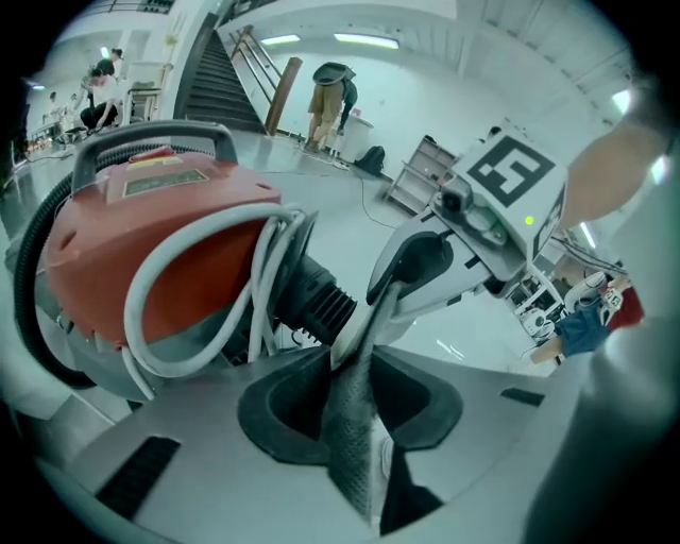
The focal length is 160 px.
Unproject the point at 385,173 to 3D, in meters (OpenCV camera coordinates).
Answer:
(0.752, -1.740, 2.568)

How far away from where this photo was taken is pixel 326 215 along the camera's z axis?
1.194 m

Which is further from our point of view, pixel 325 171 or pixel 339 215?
pixel 339 215

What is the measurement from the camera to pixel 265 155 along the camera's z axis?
0.789 m

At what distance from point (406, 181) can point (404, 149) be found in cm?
56.4

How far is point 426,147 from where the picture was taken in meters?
2.050

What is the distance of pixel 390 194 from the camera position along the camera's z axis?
8.739 ft

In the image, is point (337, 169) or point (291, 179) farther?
point (337, 169)

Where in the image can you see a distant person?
(330, 101)

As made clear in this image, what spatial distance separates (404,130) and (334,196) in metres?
2.331

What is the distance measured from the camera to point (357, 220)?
1398mm

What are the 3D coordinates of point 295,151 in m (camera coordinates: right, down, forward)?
(-0.450, -1.143, 1.294)

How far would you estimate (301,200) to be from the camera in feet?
2.788

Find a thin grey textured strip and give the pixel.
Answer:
(356, 426)

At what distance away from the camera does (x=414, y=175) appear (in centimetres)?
234.6

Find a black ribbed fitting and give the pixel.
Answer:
(313, 299)

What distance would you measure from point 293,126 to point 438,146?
3.054 metres

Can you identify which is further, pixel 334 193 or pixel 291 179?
pixel 334 193

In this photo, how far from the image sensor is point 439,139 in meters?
1.956

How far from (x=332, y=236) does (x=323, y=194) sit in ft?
0.945
